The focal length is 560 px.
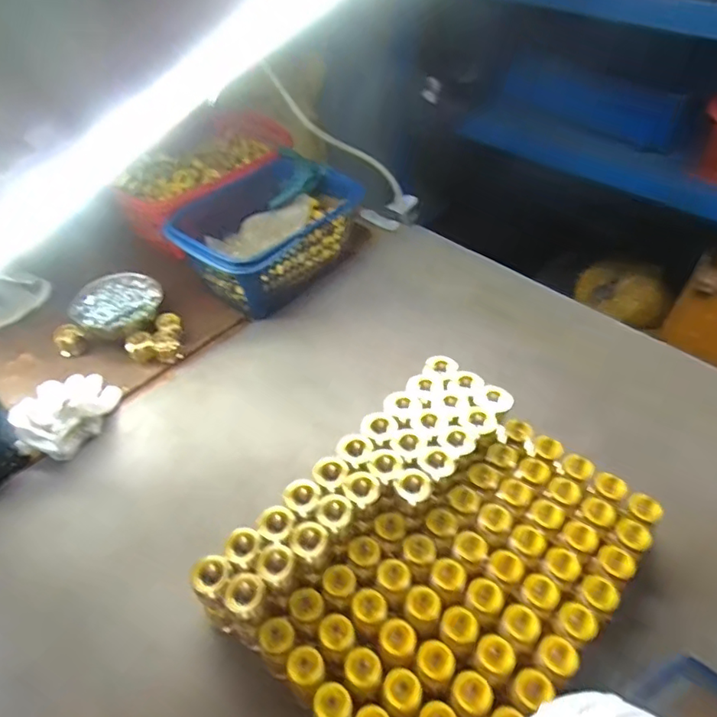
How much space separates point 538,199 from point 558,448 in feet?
3.379

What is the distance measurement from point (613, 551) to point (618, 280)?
45.56 inches

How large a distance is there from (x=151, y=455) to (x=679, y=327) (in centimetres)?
109.3

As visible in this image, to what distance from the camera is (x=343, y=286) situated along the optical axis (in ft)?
2.572

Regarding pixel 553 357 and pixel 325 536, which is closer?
pixel 325 536

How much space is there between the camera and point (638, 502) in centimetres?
49.6

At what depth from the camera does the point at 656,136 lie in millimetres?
1086

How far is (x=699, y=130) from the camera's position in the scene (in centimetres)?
102.8

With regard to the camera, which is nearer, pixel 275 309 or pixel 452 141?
pixel 275 309

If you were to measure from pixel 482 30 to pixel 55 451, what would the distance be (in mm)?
1048

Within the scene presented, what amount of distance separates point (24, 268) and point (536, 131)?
104.0cm

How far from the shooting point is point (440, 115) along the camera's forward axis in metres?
1.245

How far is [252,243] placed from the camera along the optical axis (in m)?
0.767

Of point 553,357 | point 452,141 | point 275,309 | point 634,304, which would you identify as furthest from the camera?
point 634,304

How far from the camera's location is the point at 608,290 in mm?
1472

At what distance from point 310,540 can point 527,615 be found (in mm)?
179

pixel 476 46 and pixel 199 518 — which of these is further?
pixel 476 46

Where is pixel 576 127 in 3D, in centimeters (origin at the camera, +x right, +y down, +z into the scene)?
(45.8, -48.5, 116.8)

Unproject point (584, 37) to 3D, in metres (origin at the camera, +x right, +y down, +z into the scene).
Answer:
(0.420, -0.596, 1.035)

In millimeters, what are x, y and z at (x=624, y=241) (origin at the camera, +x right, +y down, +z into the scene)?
(677, -296, 1415)

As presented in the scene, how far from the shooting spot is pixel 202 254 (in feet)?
2.297

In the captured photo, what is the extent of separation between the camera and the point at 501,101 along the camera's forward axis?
1190 mm

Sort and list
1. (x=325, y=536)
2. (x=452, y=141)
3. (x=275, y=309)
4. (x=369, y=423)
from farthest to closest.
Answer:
(x=452, y=141)
(x=275, y=309)
(x=369, y=423)
(x=325, y=536)
